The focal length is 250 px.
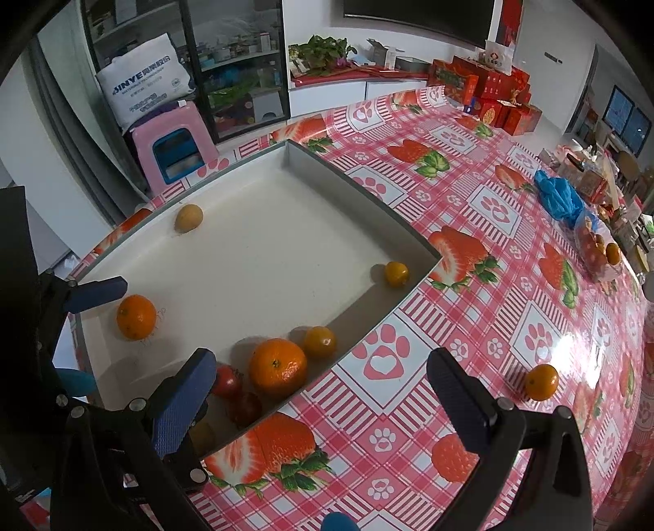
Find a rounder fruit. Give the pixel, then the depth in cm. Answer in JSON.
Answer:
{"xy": [189, 218], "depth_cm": 22.0}

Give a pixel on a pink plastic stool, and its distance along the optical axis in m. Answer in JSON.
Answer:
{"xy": [171, 147], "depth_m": 0.791}

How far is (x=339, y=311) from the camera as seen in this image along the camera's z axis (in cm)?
19.6

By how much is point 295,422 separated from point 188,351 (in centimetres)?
10.0

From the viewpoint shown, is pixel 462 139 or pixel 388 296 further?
pixel 462 139

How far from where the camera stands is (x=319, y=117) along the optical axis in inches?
11.32

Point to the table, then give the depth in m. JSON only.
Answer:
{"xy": [470, 229], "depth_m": 0.243}

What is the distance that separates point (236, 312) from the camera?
193mm

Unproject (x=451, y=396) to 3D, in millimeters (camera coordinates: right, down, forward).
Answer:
(50, 46, 80)

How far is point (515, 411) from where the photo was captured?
0.056 meters

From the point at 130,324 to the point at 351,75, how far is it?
1736 millimetres

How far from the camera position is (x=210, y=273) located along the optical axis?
21.0 centimetres

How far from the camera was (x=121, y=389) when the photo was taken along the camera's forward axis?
15.3cm

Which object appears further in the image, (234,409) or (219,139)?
(219,139)

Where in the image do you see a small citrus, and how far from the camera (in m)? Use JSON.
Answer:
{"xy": [395, 273], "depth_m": 0.195}

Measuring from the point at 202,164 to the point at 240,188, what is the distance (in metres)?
0.891

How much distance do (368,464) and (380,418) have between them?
3.7cm

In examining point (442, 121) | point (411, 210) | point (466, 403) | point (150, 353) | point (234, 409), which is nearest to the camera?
point (466, 403)

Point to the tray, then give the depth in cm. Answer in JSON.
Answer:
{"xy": [359, 186], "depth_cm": 21.7}

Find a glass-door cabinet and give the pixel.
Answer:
(229, 69)

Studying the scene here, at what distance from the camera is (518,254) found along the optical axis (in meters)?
0.228

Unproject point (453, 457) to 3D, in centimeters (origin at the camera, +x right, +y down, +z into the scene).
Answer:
(10.3, 13.8, 13.7)

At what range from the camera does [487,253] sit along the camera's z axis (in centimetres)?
22.7
